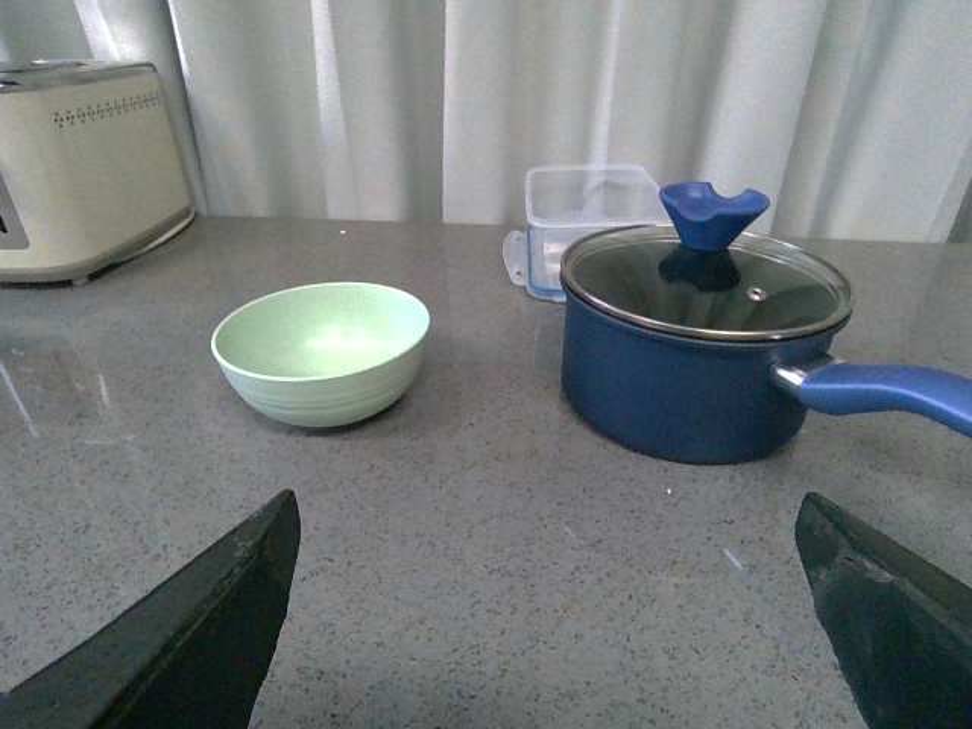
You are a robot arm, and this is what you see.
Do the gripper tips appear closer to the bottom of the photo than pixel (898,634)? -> No.
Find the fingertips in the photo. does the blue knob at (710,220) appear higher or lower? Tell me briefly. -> The blue knob at (710,220) is higher in the photo.
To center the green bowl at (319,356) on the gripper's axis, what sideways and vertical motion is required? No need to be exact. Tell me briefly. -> Move 13 cm to the left and 14 cm down.
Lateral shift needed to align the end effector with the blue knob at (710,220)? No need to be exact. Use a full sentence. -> The lateral move that lines the hand up with the blue knob at (710,220) is 12 cm to the right.
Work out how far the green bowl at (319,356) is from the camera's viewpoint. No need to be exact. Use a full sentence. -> From the lens, the green bowl at (319,356) is about 44 cm away.
